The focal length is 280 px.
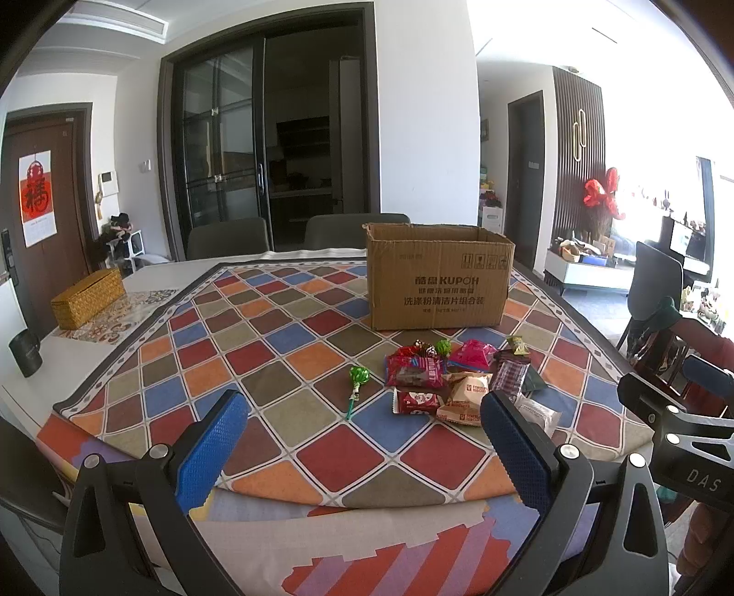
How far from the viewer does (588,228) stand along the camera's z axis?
2097 millimetres

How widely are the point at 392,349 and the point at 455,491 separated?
0.240 metres

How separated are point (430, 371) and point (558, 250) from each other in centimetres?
251.7

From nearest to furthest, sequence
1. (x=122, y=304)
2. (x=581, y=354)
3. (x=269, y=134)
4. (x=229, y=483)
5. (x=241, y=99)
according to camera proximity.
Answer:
(x=229, y=483) < (x=581, y=354) < (x=122, y=304) < (x=241, y=99) < (x=269, y=134)

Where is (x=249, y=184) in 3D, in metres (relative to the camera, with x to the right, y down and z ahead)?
(-0.759, -0.844, 1.626)

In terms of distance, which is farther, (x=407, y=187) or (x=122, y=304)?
(x=407, y=187)

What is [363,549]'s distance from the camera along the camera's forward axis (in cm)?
16.5

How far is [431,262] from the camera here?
0.401m

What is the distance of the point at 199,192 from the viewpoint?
165.0cm

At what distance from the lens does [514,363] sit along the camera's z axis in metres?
0.341

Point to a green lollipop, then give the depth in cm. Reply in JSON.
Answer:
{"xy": [357, 384], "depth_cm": 33.7}

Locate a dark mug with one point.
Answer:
(25, 353)

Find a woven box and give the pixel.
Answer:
(87, 298)

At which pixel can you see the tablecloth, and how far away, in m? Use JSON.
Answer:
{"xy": [239, 348], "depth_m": 0.426}

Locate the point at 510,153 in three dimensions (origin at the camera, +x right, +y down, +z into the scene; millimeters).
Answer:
(1861, -2009, 2822)

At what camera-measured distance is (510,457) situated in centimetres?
7.4

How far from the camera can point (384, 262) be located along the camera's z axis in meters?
0.402

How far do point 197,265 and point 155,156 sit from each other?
1417 millimetres

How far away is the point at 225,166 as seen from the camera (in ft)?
5.138

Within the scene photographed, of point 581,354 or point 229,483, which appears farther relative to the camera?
point 581,354

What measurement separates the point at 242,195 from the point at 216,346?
1598 mm

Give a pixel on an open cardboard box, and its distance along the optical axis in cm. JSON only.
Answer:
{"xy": [437, 274], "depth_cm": 41.0}
